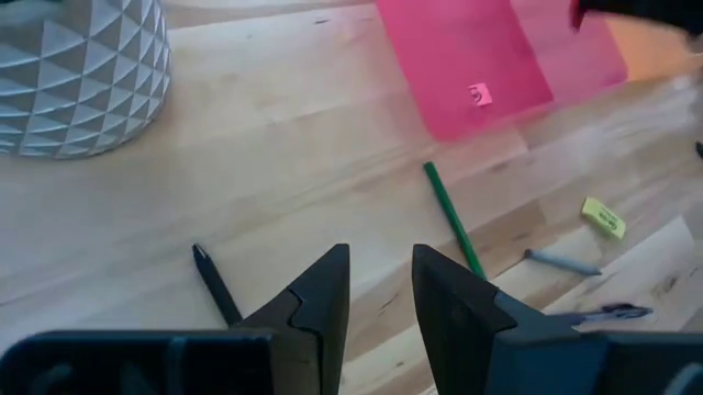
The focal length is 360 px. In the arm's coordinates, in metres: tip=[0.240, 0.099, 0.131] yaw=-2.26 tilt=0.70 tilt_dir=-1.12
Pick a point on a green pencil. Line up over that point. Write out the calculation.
Green pencil: pixel (441, 191)
Spot straight below the gripper: (297, 283)
Offset right in the image ≈ 0.118 m
Offset up in the image ≈ 0.077 m
Image right, in the arm's axes = (cos(yaw), sin(yaw)) = (cos(-2.26), sin(-2.26)) = (-0.636, -0.772)
Image up, in the arm's axes = (-sin(yaw), cos(yaw)) = (0.772, -0.636)
Move = offset right × image right + offset up × image up = 0.118 × (-0.636, -0.772) + 0.077 × (0.772, -0.636) = (-0.016, -0.140) m
New position = tip + move = (0.240, 0.099) + (-0.016, -0.140) = (0.224, -0.041) m
Length of the move = √((-0.016)² + (-0.140)²) = 0.141 m
Lined up already (within 0.02 m)? 0.141 ≥ 0.02, so no
